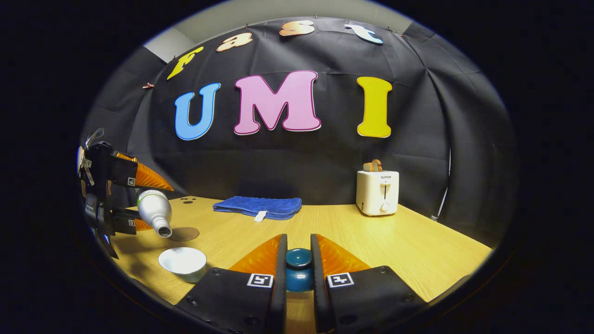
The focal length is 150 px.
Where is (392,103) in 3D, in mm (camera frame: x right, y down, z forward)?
(412, -337, 486)

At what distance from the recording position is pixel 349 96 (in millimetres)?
520

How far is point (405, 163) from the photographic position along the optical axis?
529 mm

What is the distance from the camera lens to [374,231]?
0.34 metres

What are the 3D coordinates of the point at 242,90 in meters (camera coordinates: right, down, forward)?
(-0.257, -0.423, 0.553)

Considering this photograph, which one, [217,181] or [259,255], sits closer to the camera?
[259,255]

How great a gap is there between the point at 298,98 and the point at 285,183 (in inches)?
16.77

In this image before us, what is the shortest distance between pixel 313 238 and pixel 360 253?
203mm

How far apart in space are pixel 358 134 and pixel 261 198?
558mm

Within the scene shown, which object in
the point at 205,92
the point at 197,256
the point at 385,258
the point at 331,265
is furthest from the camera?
the point at 205,92

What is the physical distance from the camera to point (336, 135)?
58.6 centimetres

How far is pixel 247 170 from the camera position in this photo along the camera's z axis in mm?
665

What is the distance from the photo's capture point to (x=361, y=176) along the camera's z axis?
539 millimetres

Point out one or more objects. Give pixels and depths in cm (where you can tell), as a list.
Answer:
- white teacup (183, 263)
- white toaster (377, 193): 42.8 cm
- round brown coaster (184, 233): 29.4 cm
- bottle (154, 209)
- wooden table (394, 246): 24.1 cm
- folded blue towel (257, 206): 58.3 cm

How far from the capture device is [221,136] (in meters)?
0.62

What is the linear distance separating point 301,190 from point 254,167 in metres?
0.25

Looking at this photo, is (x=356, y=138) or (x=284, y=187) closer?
(x=356, y=138)

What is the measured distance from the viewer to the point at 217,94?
0.56m
